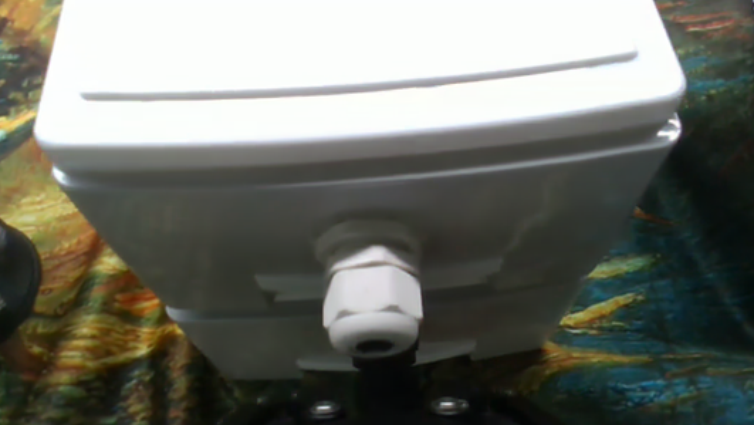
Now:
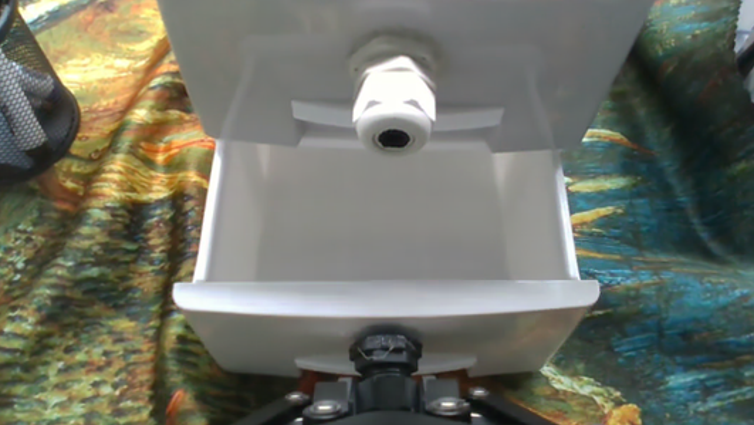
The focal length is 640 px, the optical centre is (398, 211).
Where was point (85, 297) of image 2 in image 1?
out of view
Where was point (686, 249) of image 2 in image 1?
[717, 338]
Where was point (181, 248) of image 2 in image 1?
[161, 414]
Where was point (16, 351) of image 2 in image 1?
out of view
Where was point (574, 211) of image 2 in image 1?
[590, 303]
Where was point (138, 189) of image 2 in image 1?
[114, 351]
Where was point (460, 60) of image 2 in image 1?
[445, 231]
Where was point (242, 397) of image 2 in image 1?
out of view
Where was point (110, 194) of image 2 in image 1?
[83, 365]
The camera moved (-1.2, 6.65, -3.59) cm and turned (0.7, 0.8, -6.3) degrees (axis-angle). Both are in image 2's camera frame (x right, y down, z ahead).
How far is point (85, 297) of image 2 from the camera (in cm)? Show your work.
Same point in image 1: out of view, so can't triangulate
Depth by eye ≈ 31.7 cm
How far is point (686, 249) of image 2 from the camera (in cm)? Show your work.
Same point in image 1: (717, 338)
Lens distortion: small
Without the rotation = (717, 338) rotated by (-0.7, -0.8, 6.3) degrees = (691, 379)
Disparity in y = 379 - 249 = 130 px
Pixels from centre = 379 - 211 = 168 px
Depth = (focal length × move down - pixels from centre × move ahead) / disparity = (640 × 6.65 - 168 × (-3.59)) / 130 = (4256 - (-603.12)) / 130 = 4859.12 / 130 = 37.4 cm
